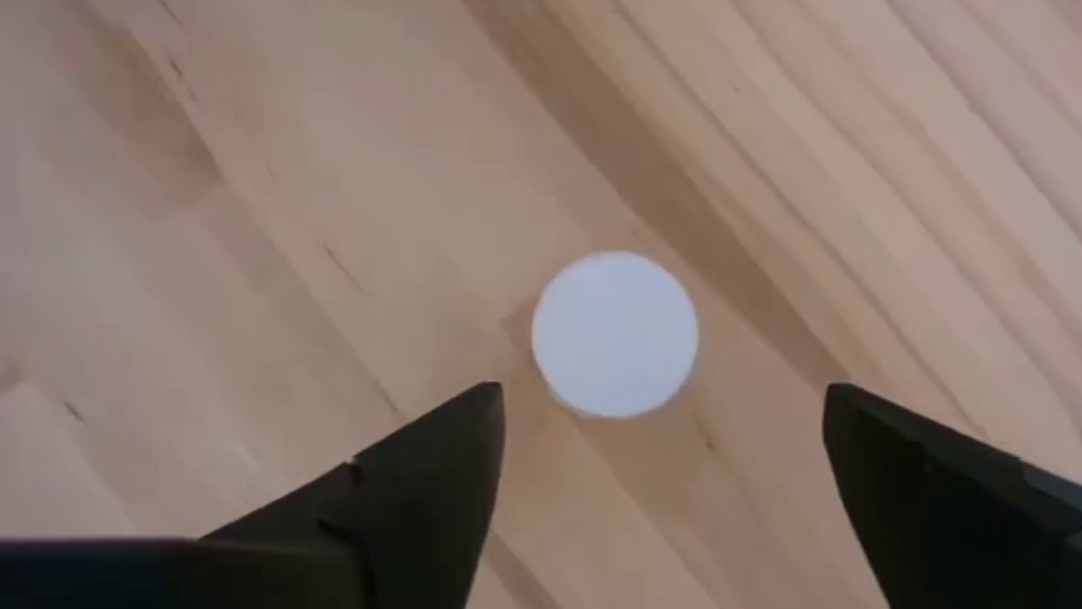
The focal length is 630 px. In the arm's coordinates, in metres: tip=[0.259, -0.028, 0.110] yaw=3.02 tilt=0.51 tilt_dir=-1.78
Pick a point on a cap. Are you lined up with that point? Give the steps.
Cap: at (616, 334)
Going straight down, the gripper lands at: (644, 401)
Error right in the image ≈ -0.007 m
Error up in the image ≈ 0.018 m
Image right, in the arm's axes = (cos(yaw), sin(yaw)) = (cos(3.02), sin(3.02)) = (-0.993, 0.121)
Image up, in the arm's axes = (-sin(yaw), cos(yaw)) = (-0.121, -0.993)
Move = error right × image right + error up × image up = -0.007 × (-0.993, 0.121) + 0.018 × (-0.121, -0.993) = (0.005, -0.019) m
New position = tip + move = (0.259, -0.028) + (0.005, -0.019) = (0.264, -0.047) m
Length of the move = √(0.005² + (-0.019)²) = 0.01965 m
Lined up (within 0.02 m)? 0.01965 < 0.02, so yes
